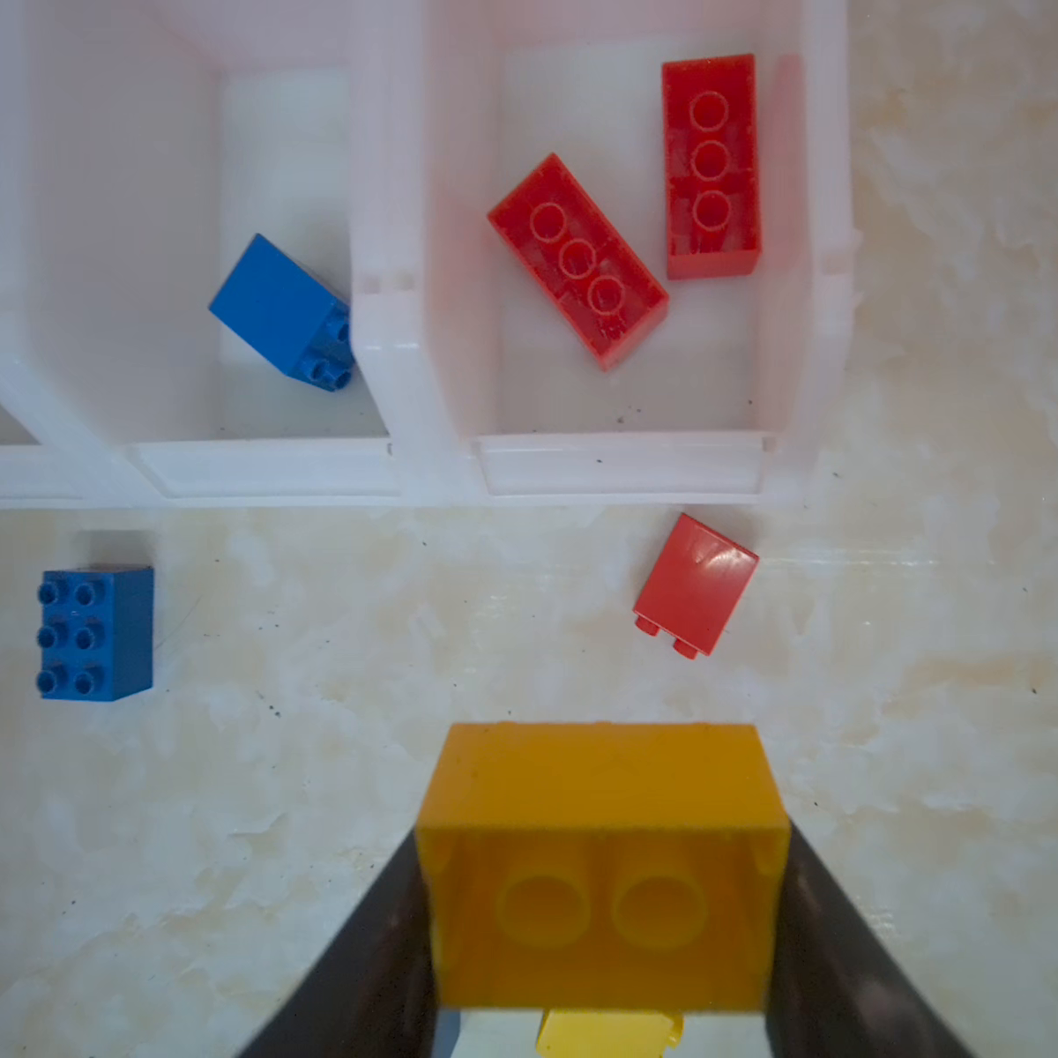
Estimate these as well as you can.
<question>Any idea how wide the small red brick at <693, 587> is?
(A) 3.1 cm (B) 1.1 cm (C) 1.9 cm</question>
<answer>A</answer>
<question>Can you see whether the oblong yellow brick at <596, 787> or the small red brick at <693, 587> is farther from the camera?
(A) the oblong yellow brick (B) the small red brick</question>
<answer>B</answer>
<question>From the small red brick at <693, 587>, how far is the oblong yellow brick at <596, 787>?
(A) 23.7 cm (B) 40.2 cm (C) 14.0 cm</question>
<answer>C</answer>
